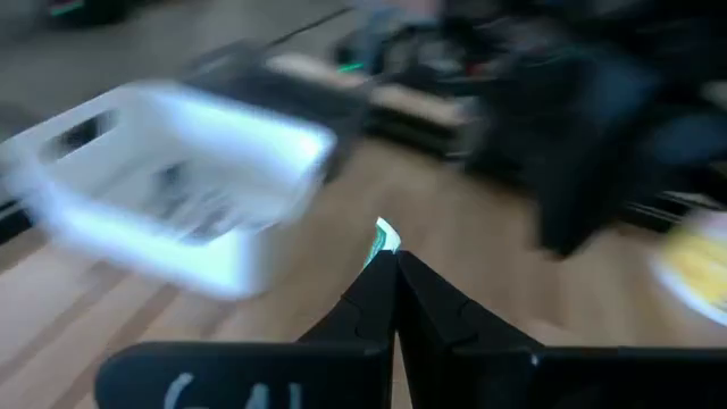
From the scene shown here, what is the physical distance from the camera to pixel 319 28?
142.14 inches

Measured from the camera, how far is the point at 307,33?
3.457 meters

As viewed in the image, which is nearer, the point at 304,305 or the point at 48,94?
the point at 304,305

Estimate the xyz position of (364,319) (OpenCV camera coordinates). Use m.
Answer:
(0.000, 0.020, 0.065)

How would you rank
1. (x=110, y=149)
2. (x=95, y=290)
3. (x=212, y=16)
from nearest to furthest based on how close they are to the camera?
(x=95, y=290)
(x=110, y=149)
(x=212, y=16)

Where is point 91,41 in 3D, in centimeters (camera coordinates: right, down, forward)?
(-198.8, -120.6, 263.2)

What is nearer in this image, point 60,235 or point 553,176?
point 553,176

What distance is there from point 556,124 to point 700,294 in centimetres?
32.7

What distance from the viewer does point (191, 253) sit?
0.249 m

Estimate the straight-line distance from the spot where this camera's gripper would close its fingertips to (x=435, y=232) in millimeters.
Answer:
275

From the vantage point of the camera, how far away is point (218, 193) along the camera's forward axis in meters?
0.346

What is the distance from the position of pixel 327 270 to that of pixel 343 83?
0.406 meters

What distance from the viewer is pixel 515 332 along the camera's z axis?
6.3 centimetres

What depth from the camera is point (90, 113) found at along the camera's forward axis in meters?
0.302

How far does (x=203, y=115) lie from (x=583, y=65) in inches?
12.14

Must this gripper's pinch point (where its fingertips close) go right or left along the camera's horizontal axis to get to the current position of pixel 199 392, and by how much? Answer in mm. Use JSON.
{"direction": "left", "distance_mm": 26}

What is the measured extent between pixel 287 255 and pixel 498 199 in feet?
0.867

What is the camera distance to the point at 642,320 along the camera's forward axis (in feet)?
1.095

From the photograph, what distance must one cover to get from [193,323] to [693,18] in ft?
1.025

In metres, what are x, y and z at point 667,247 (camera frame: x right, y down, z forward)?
(0.322, 0.042, 0.389)

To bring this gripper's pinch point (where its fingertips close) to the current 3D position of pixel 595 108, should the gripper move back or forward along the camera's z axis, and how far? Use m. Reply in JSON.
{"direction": "forward", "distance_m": 0.036}

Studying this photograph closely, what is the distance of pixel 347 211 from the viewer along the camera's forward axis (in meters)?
0.378

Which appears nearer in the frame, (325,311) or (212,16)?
(325,311)

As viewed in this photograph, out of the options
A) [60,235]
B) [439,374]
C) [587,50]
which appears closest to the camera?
[439,374]

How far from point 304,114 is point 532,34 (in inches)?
14.44

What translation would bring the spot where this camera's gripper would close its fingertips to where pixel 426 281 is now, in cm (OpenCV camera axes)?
(0.4, -0.2, -2.5)

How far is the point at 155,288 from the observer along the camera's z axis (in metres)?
0.273
